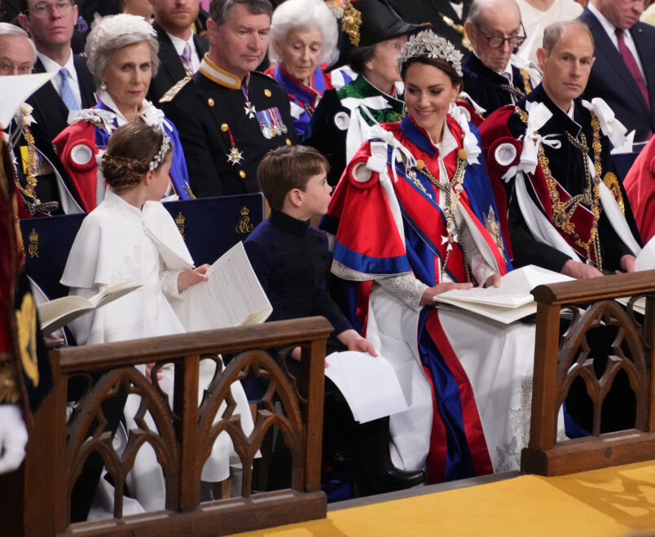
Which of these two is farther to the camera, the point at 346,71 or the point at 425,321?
the point at 346,71

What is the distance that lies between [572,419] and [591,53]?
5.74 feet

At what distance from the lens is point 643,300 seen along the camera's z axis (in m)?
9.12

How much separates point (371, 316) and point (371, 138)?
76cm

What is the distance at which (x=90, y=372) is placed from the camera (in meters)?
6.33

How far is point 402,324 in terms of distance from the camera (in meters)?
9.08

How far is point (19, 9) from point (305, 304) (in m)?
4.46

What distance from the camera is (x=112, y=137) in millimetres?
7906

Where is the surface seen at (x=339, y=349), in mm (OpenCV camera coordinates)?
(46, 317, 8641)

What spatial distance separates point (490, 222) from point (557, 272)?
1.39 feet

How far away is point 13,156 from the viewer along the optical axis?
28.8ft

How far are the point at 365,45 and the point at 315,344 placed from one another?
4535 mm

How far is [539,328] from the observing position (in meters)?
7.57

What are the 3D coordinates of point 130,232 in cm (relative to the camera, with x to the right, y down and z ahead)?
(-69, -13, 774)

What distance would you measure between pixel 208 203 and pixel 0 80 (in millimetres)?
2931

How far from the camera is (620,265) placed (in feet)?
33.4

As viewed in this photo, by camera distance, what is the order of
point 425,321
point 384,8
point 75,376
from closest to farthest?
1. point 75,376
2. point 425,321
3. point 384,8

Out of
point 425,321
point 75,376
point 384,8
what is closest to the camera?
point 75,376

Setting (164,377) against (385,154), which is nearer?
(164,377)

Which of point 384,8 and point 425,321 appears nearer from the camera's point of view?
point 425,321

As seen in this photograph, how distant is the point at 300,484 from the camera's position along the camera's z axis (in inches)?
272

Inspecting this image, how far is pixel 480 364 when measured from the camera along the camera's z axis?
8750 mm

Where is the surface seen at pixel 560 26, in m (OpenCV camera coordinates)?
(1.06, -1.11, 10.09)
